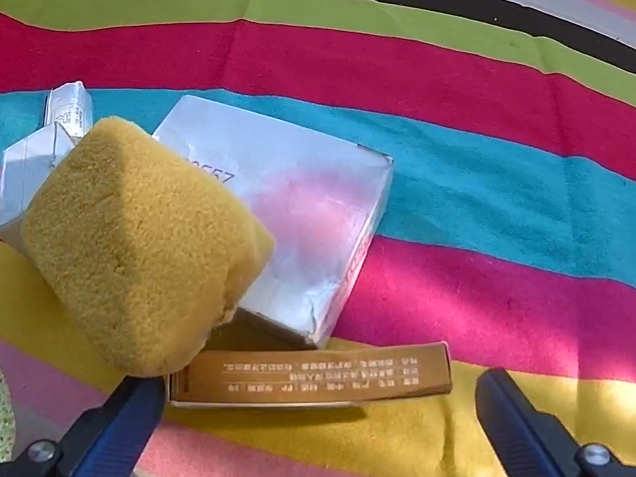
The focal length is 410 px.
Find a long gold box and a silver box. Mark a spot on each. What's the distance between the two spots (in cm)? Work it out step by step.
Long gold box: pixel (316, 375), depth ≈ 10.3 cm
Silver box: pixel (307, 199), depth ≈ 12.2 cm
Offset across the image ≈ 4.8 cm
Depth offset = 12.2 - 10.3 = 1.9 cm
Total distance = sqrt(offset across the image^2 + depth offset^2) = sqrt(4.8^2 + 1.9^2) = 5.2 cm
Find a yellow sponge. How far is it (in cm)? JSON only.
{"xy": [143, 243], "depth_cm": 8.6}
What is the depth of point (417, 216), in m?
0.156
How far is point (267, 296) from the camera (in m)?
0.110
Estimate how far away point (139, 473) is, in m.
0.119
